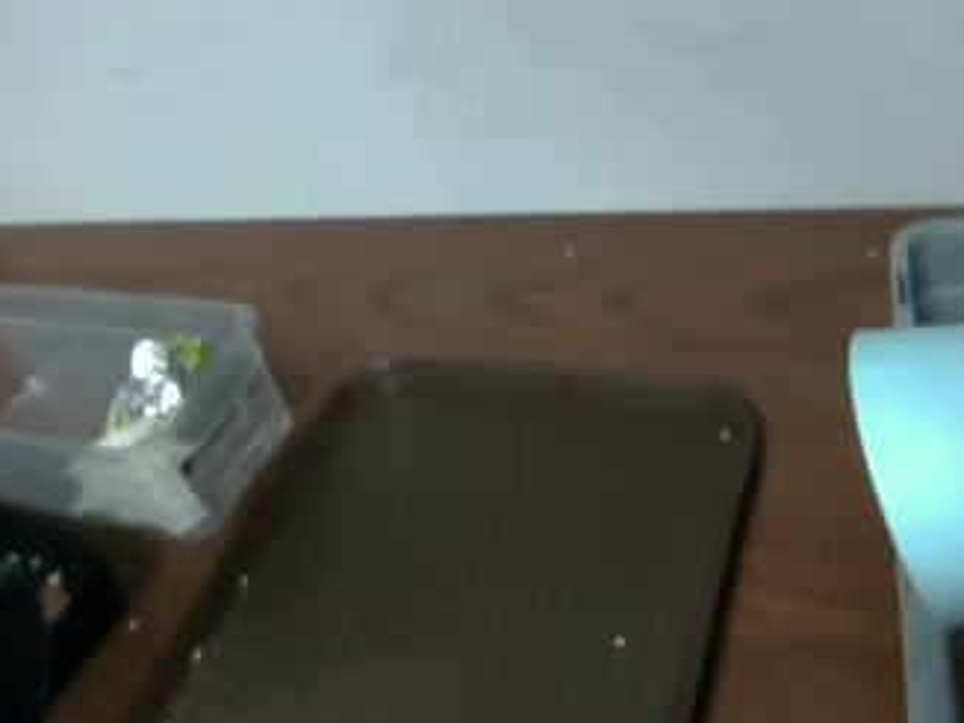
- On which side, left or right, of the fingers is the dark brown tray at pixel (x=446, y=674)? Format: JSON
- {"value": "left"}
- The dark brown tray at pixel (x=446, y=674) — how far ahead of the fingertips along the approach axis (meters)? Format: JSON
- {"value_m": 0.294}
